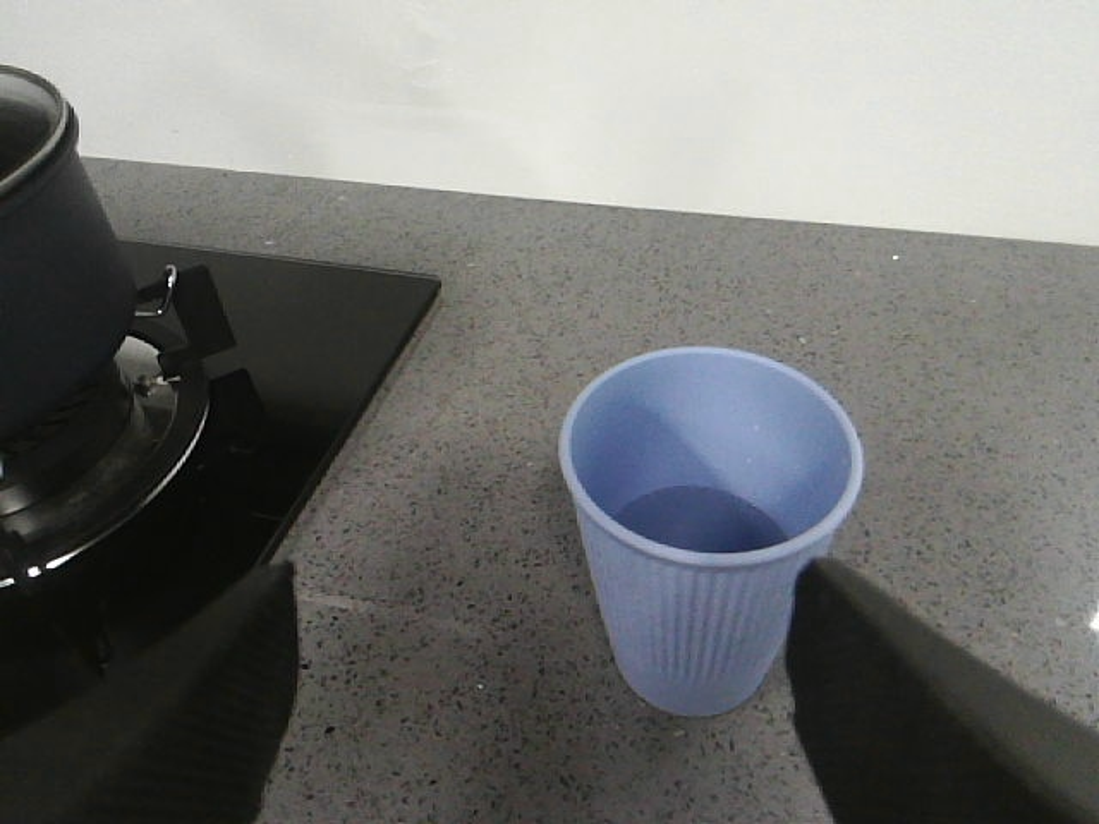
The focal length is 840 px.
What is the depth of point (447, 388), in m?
0.418
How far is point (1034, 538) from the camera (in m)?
0.332
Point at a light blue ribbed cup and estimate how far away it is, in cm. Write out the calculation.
Location: (734, 421)
Endpoints: (613, 649), (762, 357)
Apparent size = √((762 - 613)² + (649 - 357)²) = 328 px
Actual size ≈ 10.5 cm
Distance from the camera = focal length × actual size / apparent size = 840 × 10.5 / 328 = 26.9 cm
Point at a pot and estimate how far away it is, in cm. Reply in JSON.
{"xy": [66, 284], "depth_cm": 31.7}
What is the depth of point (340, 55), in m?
0.510
